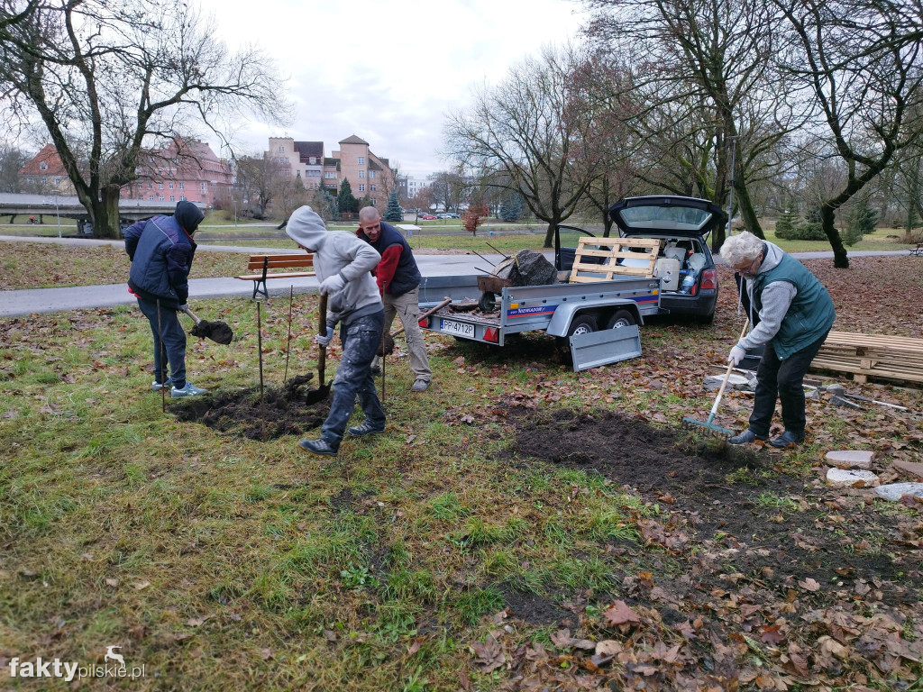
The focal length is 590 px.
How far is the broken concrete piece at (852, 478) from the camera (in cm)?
431.2
